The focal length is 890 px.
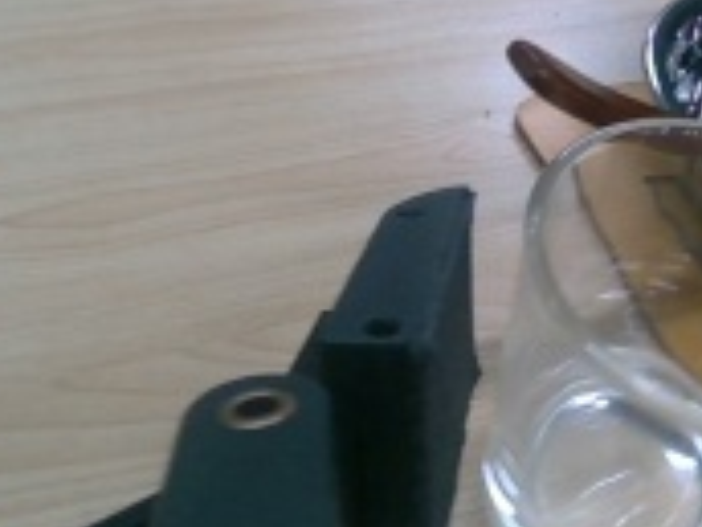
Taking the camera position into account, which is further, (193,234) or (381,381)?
(193,234)

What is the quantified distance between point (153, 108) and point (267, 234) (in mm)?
64

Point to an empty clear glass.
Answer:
(622, 475)

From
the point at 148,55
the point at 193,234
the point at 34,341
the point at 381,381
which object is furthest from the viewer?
the point at 148,55

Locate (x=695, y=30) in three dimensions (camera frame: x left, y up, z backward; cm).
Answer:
(-10.8, 7.3, -26.0)

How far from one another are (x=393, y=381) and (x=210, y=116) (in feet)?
0.74

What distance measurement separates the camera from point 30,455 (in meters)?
0.21

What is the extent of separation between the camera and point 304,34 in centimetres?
32.2

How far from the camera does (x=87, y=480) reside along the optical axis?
209 millimetres

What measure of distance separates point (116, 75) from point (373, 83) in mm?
81

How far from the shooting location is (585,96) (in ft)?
0.58

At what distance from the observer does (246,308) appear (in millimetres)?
241

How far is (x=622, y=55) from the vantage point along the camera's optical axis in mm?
330

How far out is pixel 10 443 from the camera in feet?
0.70

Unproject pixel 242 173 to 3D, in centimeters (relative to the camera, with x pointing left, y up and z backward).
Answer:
(3.0, 2.7, -27.4)

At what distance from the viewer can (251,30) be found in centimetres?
32.2

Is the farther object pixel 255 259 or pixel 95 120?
pixel 95 120

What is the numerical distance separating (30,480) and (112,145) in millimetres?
107
